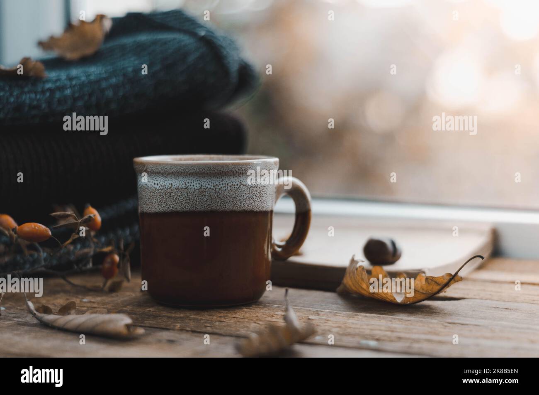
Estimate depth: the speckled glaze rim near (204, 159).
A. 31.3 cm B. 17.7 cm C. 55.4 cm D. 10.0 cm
C
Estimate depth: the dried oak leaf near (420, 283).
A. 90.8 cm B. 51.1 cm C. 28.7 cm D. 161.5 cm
B
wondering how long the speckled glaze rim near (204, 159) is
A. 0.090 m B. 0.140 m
A
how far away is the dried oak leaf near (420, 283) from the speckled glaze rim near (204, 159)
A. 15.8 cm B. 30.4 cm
A
